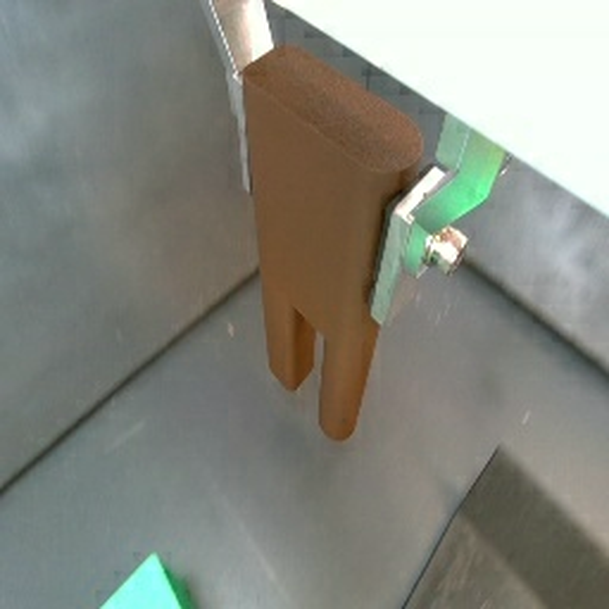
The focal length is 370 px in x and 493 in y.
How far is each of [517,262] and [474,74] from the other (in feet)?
0.932

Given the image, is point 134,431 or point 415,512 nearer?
point 415,512

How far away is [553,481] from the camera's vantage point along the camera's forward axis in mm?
248

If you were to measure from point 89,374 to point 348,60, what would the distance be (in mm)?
317

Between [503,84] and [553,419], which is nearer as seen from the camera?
[503,84]

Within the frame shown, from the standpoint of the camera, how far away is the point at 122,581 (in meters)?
0.220

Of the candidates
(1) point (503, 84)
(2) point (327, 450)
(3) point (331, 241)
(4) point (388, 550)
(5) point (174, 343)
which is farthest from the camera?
(5) point (174, 343)

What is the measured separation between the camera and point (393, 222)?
0.351 ft

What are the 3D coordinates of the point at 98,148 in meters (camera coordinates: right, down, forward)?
(-0.141, -0.084, 0.261)

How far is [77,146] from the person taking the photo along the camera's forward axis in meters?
0.254

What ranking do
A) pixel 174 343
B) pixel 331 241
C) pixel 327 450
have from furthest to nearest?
1. pixel 174 343
2. pixel 327 450
3. pixel 331 241

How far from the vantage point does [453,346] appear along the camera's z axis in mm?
299

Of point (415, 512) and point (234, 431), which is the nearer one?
point (415, 512)

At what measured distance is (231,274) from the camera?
12.41 inches

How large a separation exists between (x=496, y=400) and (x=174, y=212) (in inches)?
10.51

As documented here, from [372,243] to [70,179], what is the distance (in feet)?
0.750

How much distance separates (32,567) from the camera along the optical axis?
0.733 feet

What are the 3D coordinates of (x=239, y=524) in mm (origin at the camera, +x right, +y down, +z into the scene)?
(-37, 104, 236)

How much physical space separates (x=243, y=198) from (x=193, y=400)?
133mm

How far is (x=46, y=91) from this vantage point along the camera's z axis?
0.245 metres

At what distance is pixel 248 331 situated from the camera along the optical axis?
30.6cm

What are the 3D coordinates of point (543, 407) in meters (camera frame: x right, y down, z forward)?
(0.183, 0.056, 0.274)

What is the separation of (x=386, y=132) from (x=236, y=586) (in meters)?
0.206
